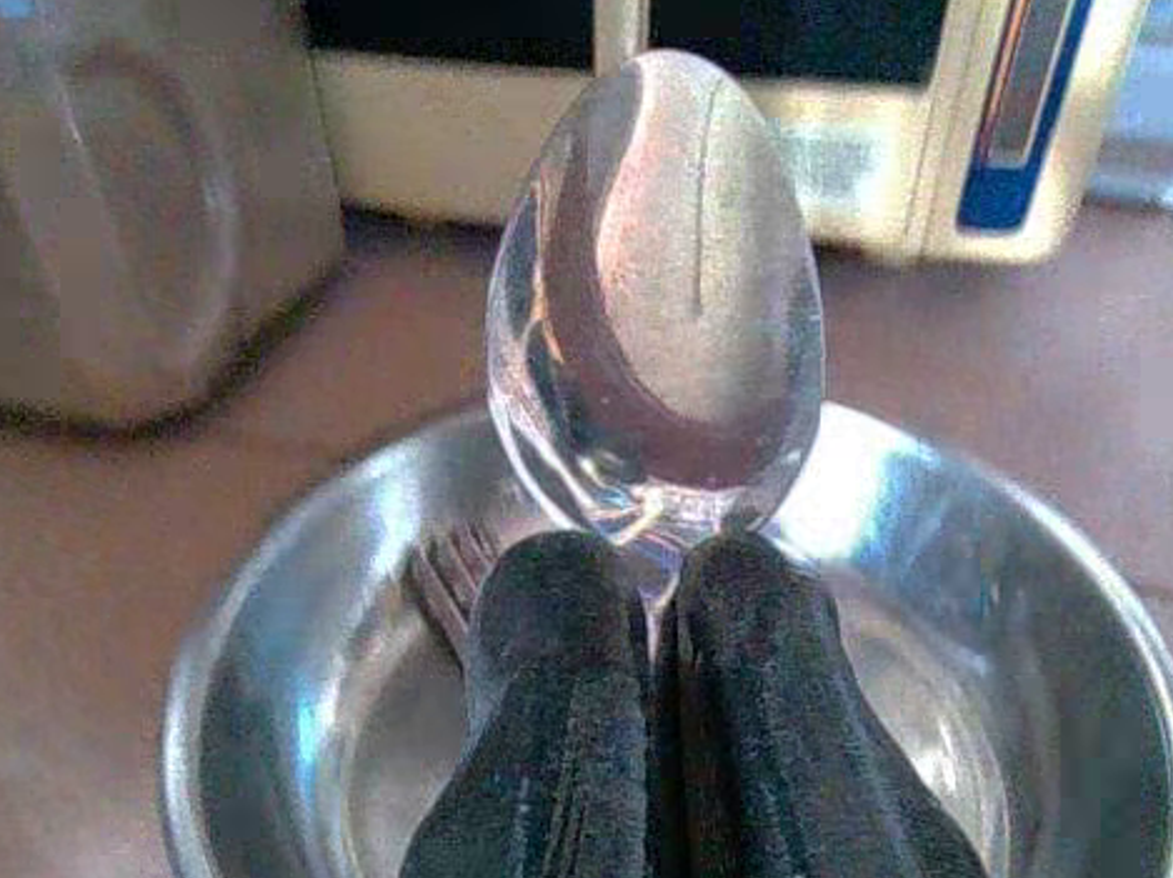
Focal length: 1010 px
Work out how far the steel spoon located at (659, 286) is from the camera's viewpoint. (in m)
0.125 meters
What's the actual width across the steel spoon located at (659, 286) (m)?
0.044 meters
